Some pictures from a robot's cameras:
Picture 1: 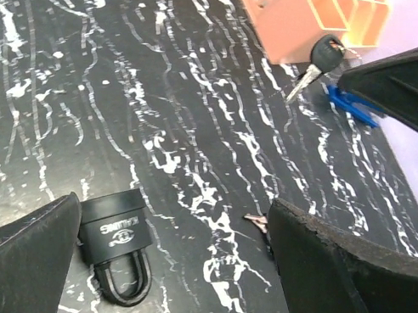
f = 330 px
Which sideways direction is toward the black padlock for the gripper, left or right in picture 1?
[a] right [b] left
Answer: b
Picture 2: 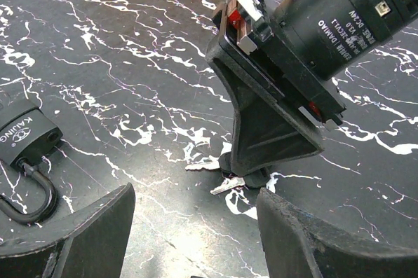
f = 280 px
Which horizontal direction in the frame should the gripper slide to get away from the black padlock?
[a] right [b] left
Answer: a
